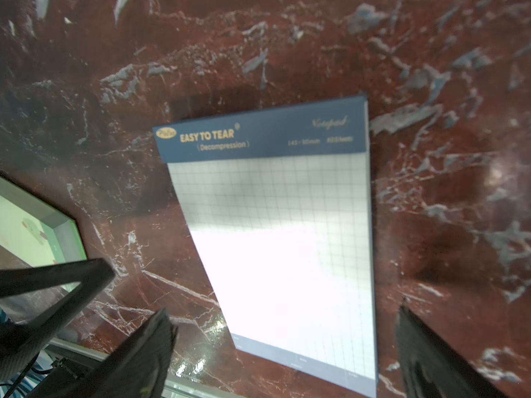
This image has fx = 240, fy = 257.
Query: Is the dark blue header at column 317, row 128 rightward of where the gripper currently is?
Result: yes
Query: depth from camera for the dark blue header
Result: 85 millimetres
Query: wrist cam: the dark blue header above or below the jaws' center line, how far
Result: 65 millimetres up
